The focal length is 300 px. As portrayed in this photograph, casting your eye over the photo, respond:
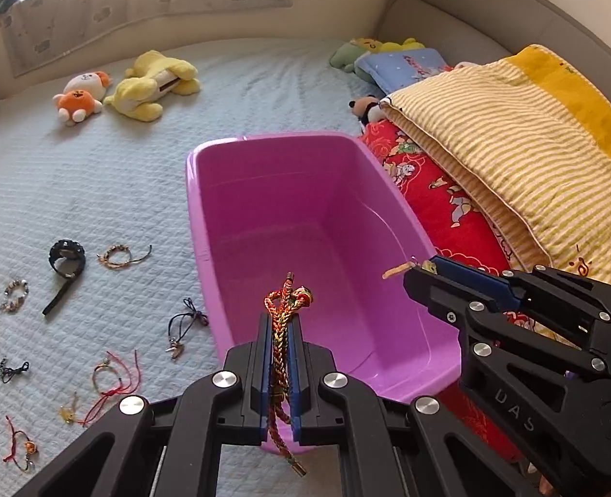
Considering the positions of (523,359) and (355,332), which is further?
(355,332)

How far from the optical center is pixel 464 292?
122 mm

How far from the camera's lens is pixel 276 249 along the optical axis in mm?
495

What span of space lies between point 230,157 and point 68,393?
41.7cm

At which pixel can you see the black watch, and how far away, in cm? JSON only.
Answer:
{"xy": [66, 260], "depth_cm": 39.1}

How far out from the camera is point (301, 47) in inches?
38.90

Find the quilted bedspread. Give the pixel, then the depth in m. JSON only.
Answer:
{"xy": [37, 195], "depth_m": 0.433}

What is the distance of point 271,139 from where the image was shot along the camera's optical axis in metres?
0.373

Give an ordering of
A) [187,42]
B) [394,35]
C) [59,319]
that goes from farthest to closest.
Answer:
[394,35] > [187,42] > [59,319]

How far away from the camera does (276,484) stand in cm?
30.1

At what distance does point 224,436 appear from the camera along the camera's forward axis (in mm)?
61

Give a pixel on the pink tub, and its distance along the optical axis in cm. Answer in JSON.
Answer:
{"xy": [303, 224], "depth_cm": 53.0}

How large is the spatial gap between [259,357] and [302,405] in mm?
22

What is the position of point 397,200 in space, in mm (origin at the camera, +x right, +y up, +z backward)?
(116, 60, -358)

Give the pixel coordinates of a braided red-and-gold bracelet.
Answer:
(279, 350)

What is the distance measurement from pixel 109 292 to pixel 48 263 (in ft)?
0.503

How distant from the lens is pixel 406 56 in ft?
2.498

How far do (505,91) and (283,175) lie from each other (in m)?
0.422

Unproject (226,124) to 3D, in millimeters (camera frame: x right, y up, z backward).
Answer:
(-183, 298, -647)

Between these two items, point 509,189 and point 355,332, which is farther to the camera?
point 355,332

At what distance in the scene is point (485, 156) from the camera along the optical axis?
0.996ft
